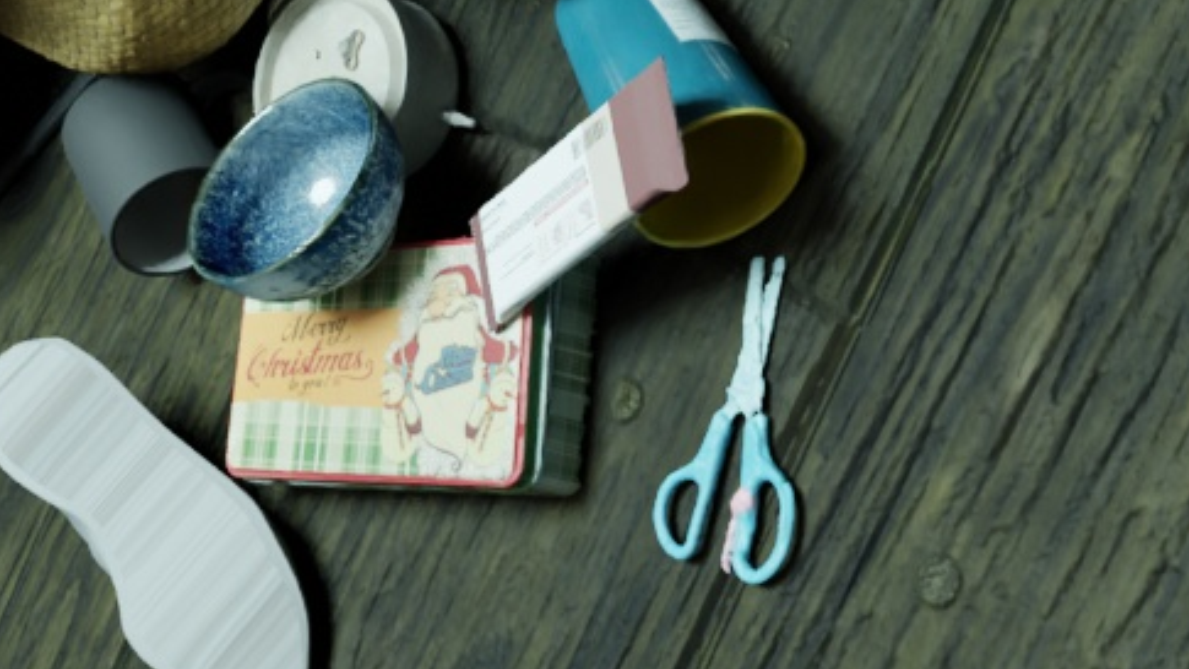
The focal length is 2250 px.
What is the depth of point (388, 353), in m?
1.03
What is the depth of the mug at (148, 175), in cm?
121.9
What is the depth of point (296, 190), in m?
1.02
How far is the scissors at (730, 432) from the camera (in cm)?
93.4
